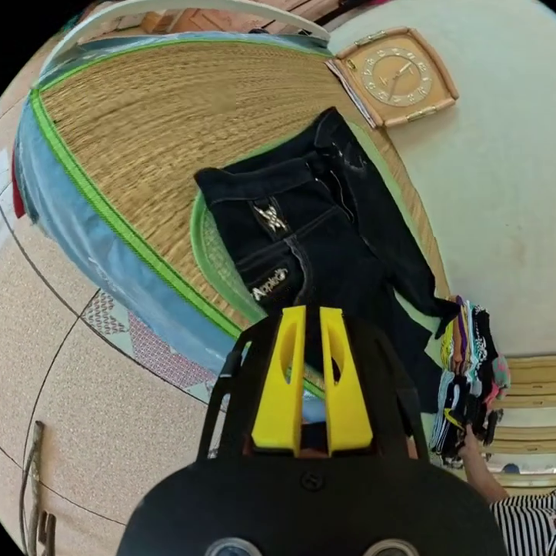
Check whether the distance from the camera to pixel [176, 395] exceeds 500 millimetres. Yep
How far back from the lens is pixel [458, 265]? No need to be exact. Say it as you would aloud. Nine hundred seventy-five millimetres
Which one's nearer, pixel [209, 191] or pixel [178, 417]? Pixel [209, 191]
